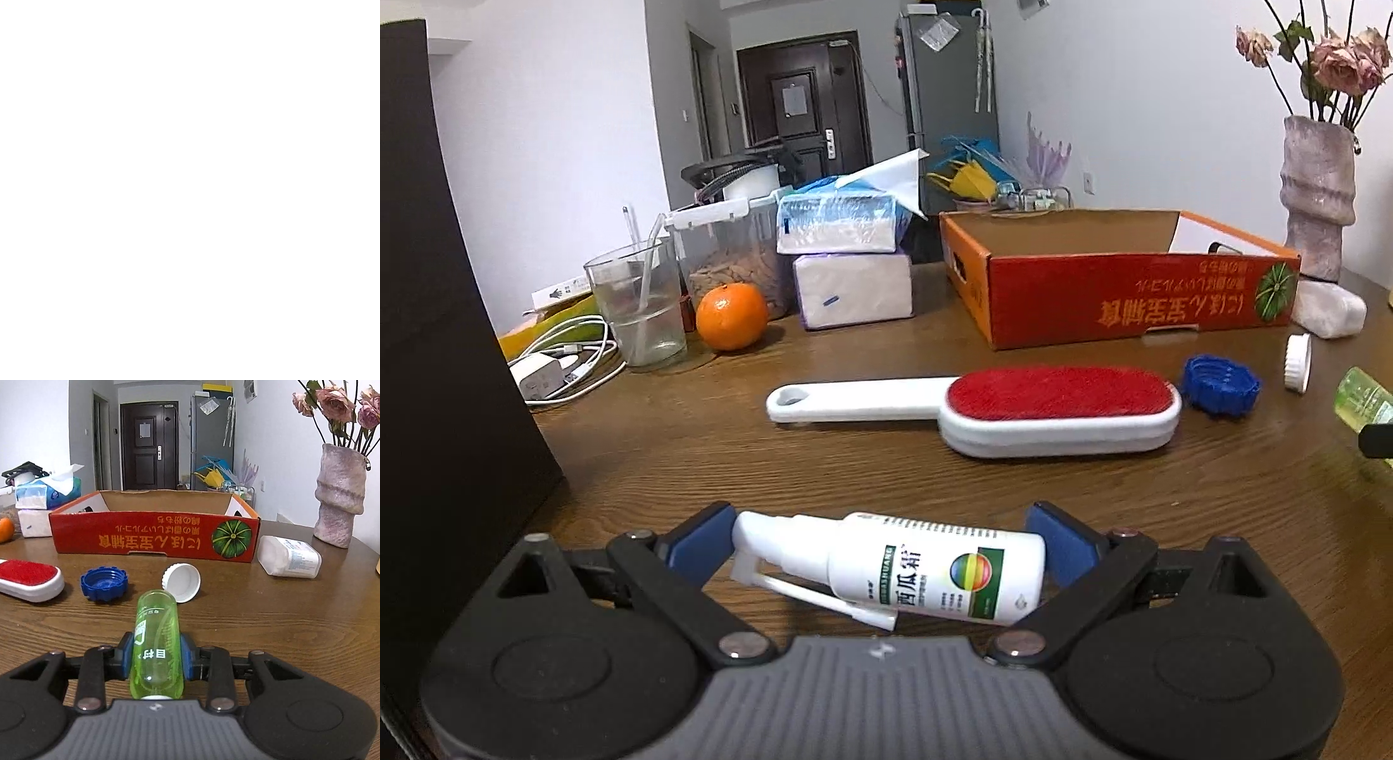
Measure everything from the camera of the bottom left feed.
breadth of the blue cap near x=103, y=583 - 5.1 centimeters
camera range to the white bottle near x=289, y=560 - 26.2 centimeters
the green bottle near x=156, y=643 observed depth - 12.1 centimeters
the red-and-white lint brush near x=25, y=578 depth - 23.7 centimeters
